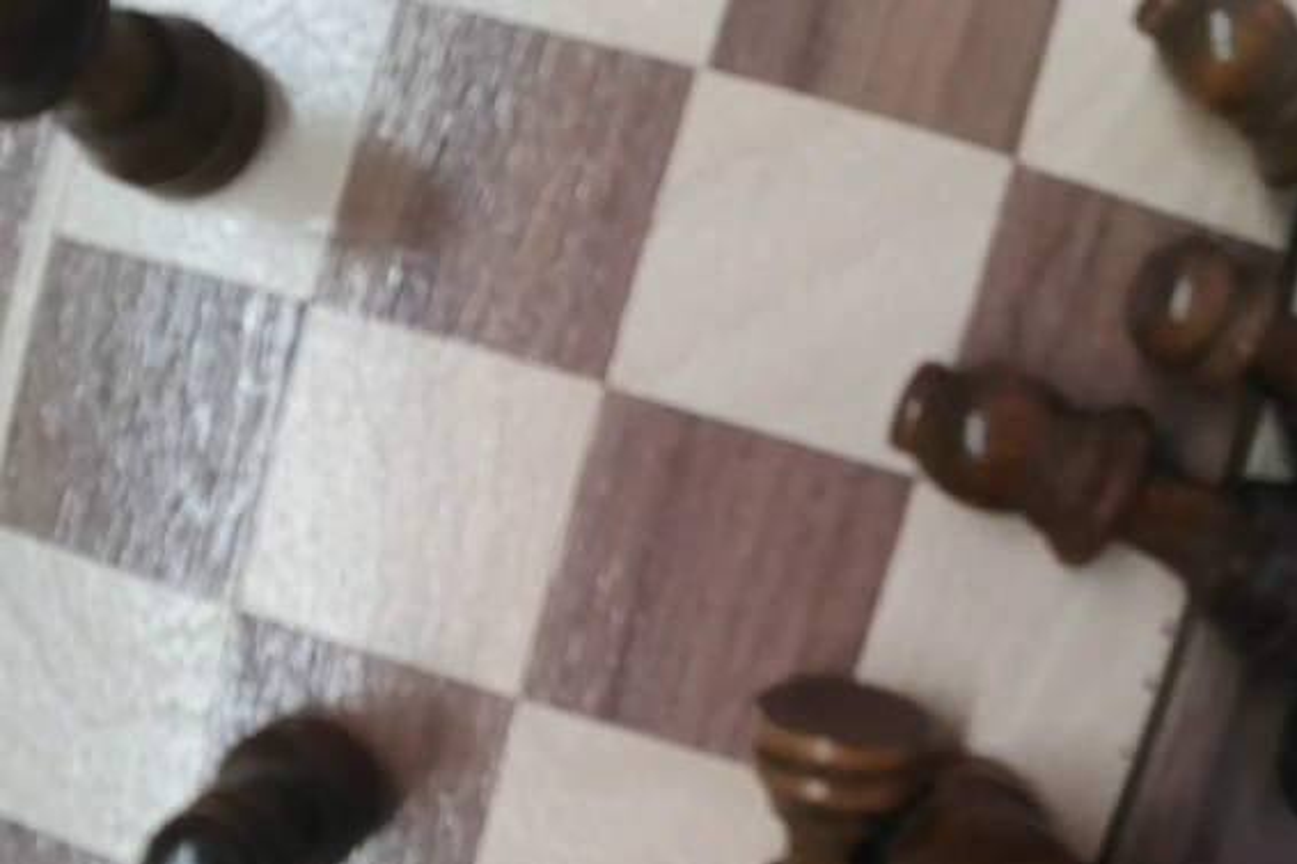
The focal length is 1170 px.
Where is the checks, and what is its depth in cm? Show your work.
Position in the image: (791, 230)
Endpoints: (762, 431), (857, 113)
Size in pixels = √((857 - 762)² + (431 - 113)²) = 332 px
Real size ≈ 3.1 cm
Distance from the camera = focal length · real size / size in pixels = 1170 · 3.1 / 332 = 10.9 cm
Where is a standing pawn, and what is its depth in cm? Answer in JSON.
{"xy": [255, 828], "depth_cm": 9.0}
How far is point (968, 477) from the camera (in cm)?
9.5
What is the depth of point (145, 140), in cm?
9.3
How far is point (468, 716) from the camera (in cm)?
11.0
